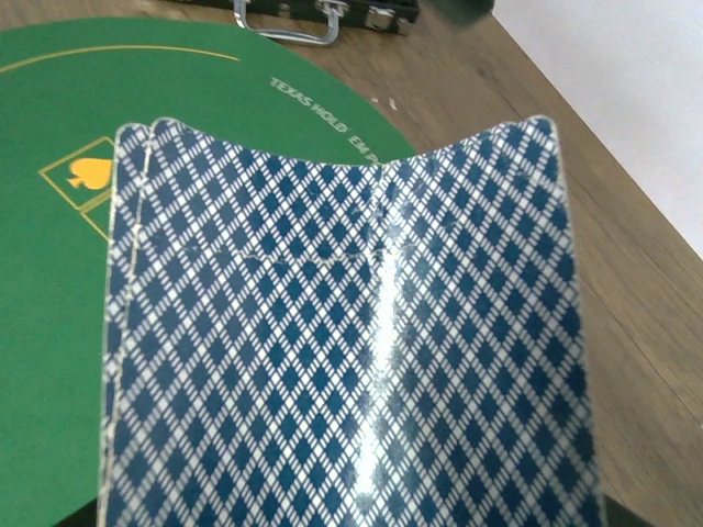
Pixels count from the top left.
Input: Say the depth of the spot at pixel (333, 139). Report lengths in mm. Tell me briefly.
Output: Maybe 403 mm.
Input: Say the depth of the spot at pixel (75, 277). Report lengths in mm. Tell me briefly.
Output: Maybe 293 mm.
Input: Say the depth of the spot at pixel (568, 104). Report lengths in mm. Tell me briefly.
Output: Maybe 534 mm.
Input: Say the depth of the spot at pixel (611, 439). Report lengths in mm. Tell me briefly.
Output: Maybe 359 mm.
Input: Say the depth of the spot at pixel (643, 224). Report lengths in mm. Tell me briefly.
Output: Maybe 480 mm.
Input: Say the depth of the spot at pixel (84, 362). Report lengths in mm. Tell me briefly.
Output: Maybe 274 mm.
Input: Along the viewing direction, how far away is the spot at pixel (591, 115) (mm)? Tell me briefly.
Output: Around 522 mm.
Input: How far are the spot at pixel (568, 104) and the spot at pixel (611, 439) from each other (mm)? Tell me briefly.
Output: Approximately 395 mm.
